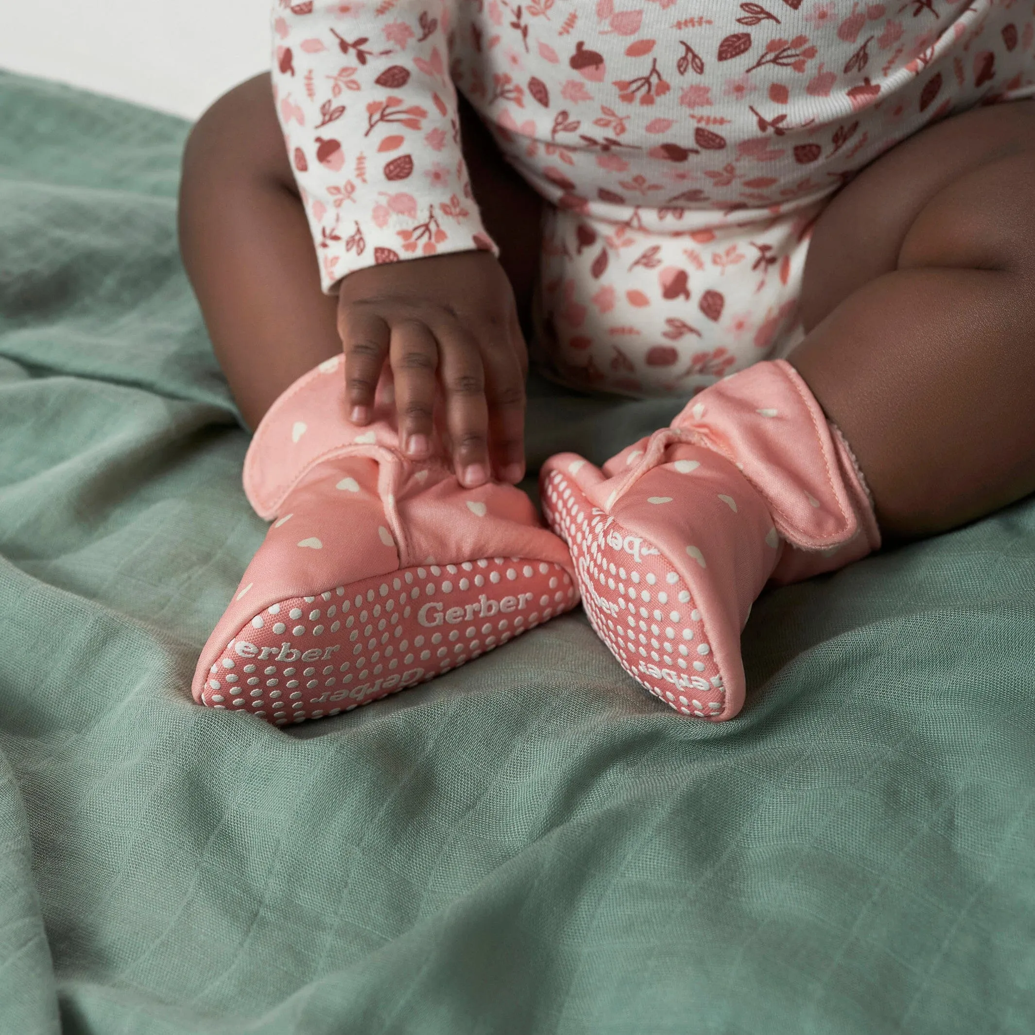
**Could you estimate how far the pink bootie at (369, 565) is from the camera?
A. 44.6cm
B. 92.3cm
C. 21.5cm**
A. 44.6cm

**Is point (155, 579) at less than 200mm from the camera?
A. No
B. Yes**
A. No

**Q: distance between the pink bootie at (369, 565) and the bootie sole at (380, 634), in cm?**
1.9cm.

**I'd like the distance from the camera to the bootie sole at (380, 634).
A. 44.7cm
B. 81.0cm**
A. 44.7cm

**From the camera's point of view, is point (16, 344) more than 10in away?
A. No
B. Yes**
B. Yes

